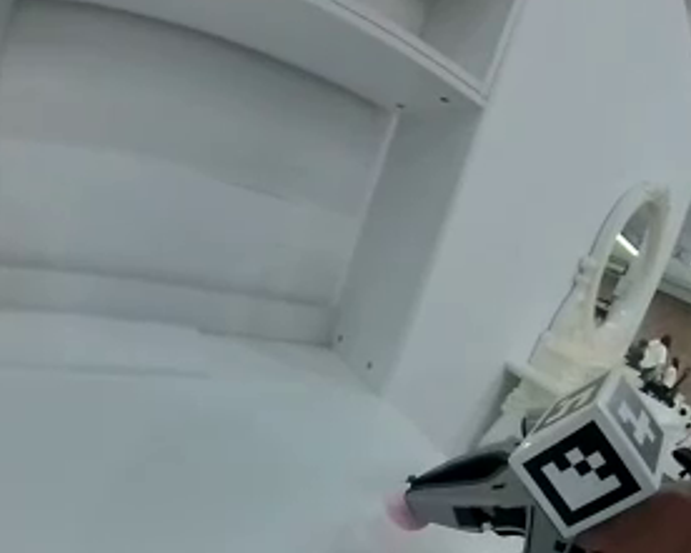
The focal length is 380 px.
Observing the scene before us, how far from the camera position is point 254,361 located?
63.2 cm

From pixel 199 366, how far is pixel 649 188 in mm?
1621

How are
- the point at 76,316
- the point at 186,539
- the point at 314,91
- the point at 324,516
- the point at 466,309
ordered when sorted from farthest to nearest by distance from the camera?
the point at 466,309
the point at 314,91
the point at 76,316
the point at 324,516
the point at 186,539

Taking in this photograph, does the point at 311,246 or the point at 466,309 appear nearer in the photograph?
the point at 311,246

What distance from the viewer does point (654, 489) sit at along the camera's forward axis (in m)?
0.14

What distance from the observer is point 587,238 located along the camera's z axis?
120.9cm

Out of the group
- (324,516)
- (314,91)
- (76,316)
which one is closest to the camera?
(324,516)

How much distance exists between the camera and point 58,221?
571mm

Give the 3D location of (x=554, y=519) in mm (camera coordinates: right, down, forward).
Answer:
(126, 139, 173)

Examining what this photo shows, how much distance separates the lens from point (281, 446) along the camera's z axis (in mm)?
415

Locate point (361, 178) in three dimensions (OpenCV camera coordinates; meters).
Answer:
(0.031, -0.199, 0.790)

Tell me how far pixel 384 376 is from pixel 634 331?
5.499 feet

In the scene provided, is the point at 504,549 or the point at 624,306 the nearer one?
the point at 504,549

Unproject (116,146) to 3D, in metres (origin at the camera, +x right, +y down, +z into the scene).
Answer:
(-0.366, -0.225, 0.589)

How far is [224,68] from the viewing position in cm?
63.0

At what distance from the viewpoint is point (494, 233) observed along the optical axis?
3.251 ft

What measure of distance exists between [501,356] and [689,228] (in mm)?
4850

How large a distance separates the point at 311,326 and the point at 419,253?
29.2 cm

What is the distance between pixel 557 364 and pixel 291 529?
1184mm

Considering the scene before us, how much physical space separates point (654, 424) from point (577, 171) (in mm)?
1116

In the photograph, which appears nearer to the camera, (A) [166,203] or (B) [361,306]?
(A) [166,203]

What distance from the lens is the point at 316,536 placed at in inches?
11.31

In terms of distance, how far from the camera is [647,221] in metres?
1.39
